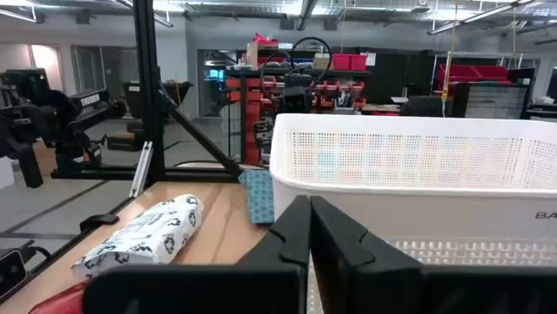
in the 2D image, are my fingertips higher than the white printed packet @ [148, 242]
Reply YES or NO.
YES.
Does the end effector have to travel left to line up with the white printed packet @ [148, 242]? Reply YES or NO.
YES
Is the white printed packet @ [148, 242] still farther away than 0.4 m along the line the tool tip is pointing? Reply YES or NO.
NO
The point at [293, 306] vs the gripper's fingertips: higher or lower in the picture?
The point at [293, 306] is lower in the picture.
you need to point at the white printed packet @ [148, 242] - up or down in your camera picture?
In the picture, down.
